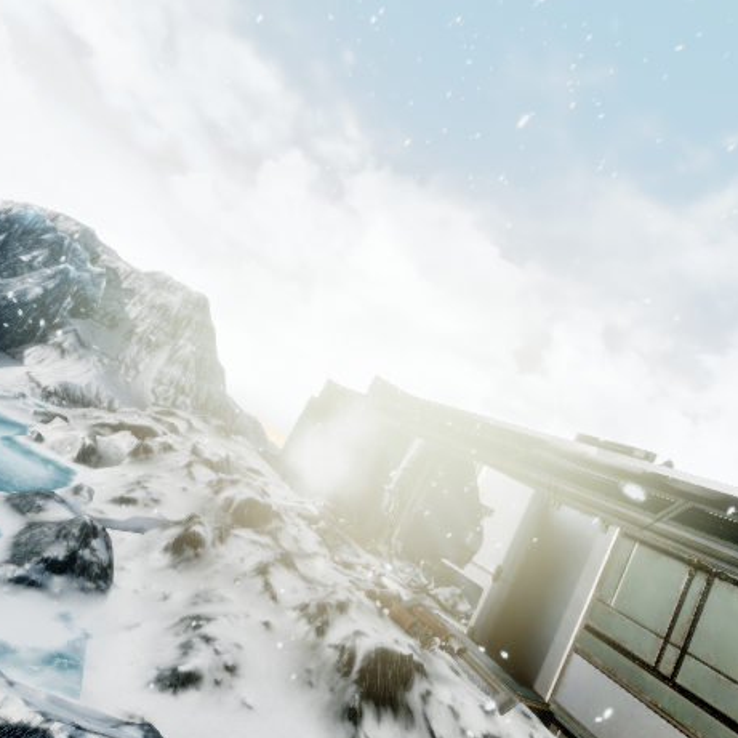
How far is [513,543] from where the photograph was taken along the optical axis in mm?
8838

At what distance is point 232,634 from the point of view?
6.15 meters

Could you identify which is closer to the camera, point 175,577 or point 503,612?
point 175,577

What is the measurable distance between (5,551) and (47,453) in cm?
498

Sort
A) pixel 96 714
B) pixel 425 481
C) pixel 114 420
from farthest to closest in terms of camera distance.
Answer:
pixel 114 420
pixel 425 481
pixel 96 714

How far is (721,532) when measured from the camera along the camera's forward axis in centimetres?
1112

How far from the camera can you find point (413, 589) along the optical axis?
9932mm

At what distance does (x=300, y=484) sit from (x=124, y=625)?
9.76m

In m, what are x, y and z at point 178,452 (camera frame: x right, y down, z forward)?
(-4.57, 2.02, 12.60)

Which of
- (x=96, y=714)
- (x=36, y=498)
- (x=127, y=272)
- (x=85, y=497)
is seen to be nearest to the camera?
(x=96, y=714)

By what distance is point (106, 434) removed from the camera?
1327cm

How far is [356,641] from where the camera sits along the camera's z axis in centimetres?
618

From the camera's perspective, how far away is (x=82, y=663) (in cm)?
553

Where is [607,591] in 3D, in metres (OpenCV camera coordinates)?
(3.41, 3.17, 7.22)

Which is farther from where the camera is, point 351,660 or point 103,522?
point 103,522

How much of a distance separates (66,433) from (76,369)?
6.51 m

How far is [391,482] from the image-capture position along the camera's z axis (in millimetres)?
12284

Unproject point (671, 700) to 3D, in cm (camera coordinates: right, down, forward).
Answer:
(359, 393, 600)

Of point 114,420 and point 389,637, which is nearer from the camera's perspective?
point 389,637

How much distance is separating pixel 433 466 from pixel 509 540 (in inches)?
146

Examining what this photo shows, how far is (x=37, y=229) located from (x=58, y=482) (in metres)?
14.6

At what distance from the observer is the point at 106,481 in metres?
10.5

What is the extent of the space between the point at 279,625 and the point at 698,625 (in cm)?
515
